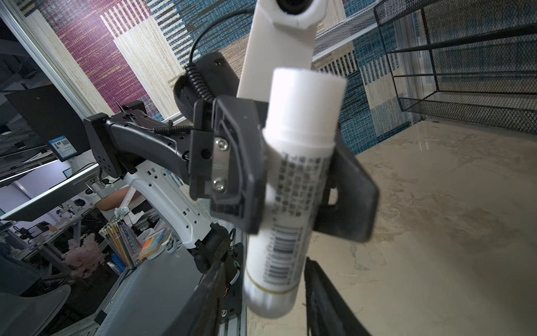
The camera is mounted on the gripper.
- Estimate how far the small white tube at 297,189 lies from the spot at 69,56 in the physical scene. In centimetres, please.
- Approximately 84.7 centimetres.
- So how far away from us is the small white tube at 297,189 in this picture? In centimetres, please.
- Roughly 6.0 centimetres.
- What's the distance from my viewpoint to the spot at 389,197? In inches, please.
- I'd estimate 18.1 inches.
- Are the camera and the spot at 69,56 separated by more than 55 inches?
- no
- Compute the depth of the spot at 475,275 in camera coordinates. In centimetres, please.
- Roughly 27.4 centimetres from the viewpoint.
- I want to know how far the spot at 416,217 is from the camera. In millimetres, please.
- Estimated at 386 millimetres.
